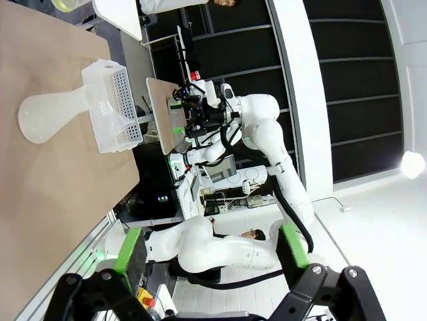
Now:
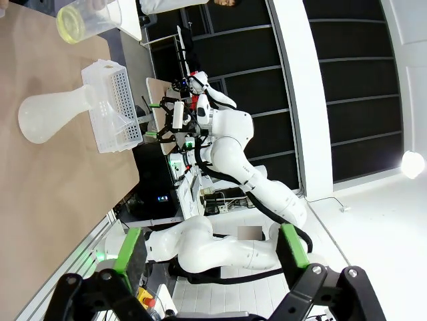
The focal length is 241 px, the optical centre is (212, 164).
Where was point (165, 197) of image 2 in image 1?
[165, 197]
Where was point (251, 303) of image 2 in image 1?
[251, 303]
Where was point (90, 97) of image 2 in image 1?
[90, 97]
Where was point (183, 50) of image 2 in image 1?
[183, 50]
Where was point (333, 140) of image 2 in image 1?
[334, 140]
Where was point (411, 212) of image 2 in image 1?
[411, 212]
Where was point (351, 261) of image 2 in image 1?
[351, 261]
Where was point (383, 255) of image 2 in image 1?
[384, 255]
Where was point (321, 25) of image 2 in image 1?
[322, 25]
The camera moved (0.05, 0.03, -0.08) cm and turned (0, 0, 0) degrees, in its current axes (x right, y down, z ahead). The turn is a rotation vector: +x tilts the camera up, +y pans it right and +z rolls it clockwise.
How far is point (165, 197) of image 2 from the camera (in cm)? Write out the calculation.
In image 1: (165, 197)
Lens distortion: small
Corrected for the turn = (165, 197) rotated by (0, 0, 0) degrees = (165, 197)
Parallax in x = 165 - 165 = 0 px, too small to triangulate
Depth ≈ 274.7 cm
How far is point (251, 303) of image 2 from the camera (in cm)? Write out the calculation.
In image 1: (251, 303)
Lens distortion: too large to triangulate
Depth ≈ 257.8 cm
